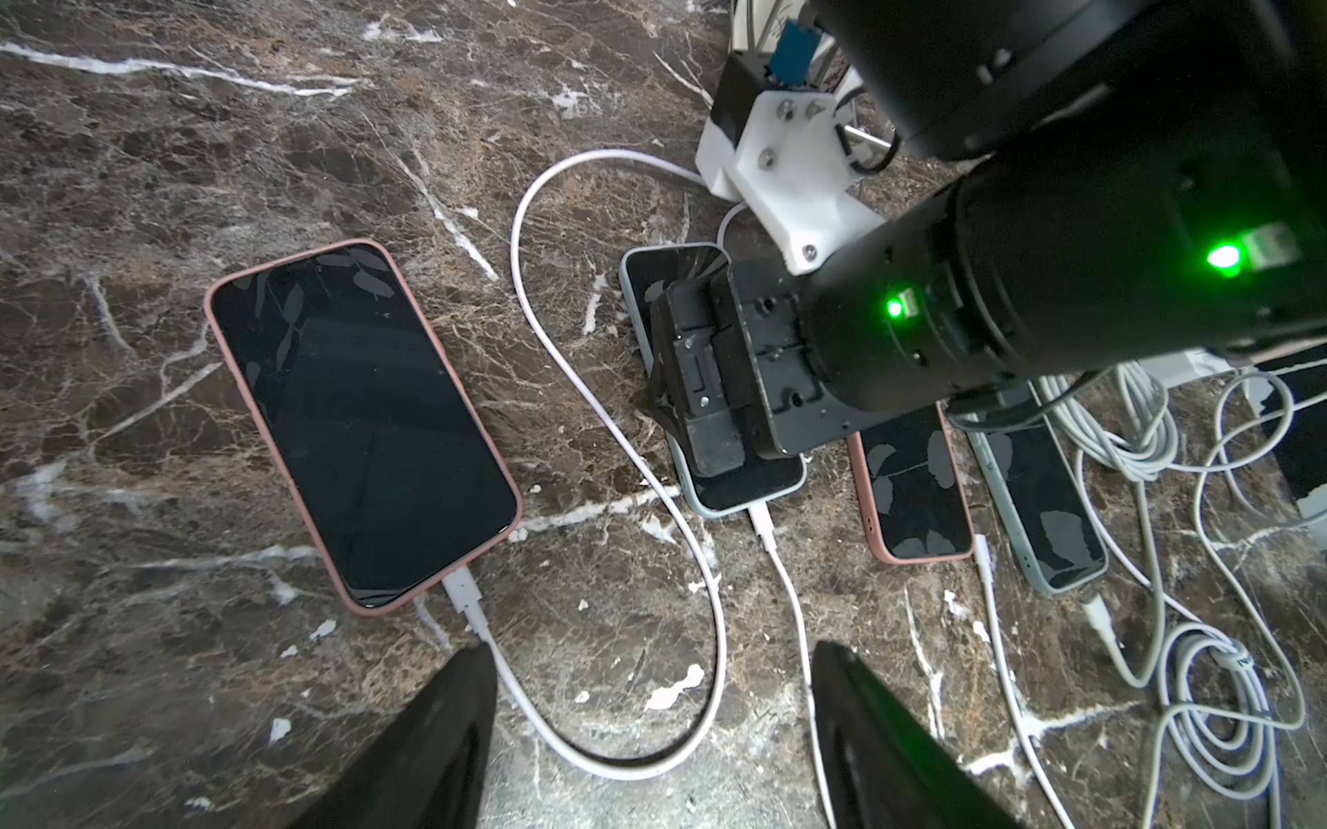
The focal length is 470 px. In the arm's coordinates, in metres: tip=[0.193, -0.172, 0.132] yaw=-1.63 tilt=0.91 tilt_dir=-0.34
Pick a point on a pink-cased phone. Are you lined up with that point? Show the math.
Pink-cased phone: at (358, 425)
Spot straight below the gripper: (556, 635)
Gap right in the picture ≈ -0.091 m
Gap up in the picture ≈ 0.077 m
Picture right, in the arm's axes = (cos(yaw), sin(yaw)) = (cos(-1.63), sin(-1.63)) = (-0.059, -0.998)
Picture up, in the arm's axes = (-sin(yaw), cos(yaw)) = (0.998, -0.059)
Move = gap right × picture right + gap up × picture up = -0.091 × (-0.059, -0.998) + 0.077 × (0.998, -0.059) = (0.082, 0.086) m
Goal = tip + move = (0.193, -0.172) + (0.082, 0.086) = (0.275, -0.086) m
Distance to move = √(0.082² + 0.086²) = 0.119 m
Lined up (within 0.02 m)? 0.119 ≥ 0.02, so no
